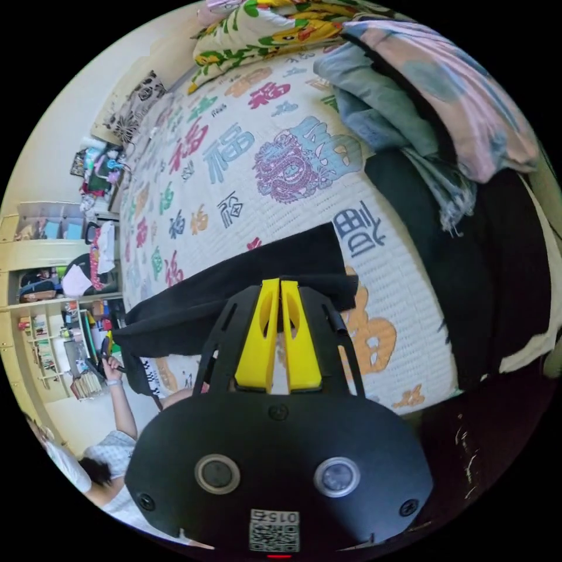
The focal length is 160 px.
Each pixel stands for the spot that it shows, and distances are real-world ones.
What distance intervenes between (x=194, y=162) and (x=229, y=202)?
23.5 centimetres

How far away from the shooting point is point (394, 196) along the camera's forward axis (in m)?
0.162

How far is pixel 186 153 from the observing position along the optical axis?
37.1cm

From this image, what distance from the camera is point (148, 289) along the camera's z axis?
19.41 inches

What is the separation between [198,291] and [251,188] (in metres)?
0.237

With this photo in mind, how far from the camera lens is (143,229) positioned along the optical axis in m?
0.511

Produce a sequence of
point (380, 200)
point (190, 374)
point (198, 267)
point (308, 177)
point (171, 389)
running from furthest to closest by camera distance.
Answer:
point (171, 389) > point (190, 374) > point (198, 267) > point (308, 177) > point (380, 200)

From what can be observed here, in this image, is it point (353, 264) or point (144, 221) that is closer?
point (353, 264)

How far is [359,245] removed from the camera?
0.664 feet

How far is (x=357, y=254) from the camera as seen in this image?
8.03 inches

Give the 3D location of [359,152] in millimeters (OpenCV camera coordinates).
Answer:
(124, -202, 189)

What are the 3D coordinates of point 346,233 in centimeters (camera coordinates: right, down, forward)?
(9.1, -6.8, 20.8)

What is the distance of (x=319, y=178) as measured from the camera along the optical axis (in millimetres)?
217

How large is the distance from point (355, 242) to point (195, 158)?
468 mm

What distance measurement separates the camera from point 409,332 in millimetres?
177

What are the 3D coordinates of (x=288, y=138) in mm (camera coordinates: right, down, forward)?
(17, -266, 233)

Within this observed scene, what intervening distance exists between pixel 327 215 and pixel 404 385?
282mm

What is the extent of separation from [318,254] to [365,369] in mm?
182

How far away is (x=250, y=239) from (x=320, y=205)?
0.421ft

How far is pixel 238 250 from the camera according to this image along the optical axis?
0.287 m

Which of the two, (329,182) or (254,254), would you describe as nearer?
(329,182)

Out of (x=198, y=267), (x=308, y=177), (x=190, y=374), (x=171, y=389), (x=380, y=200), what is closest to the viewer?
(x=380, y=200)

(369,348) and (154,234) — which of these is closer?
(369,348)
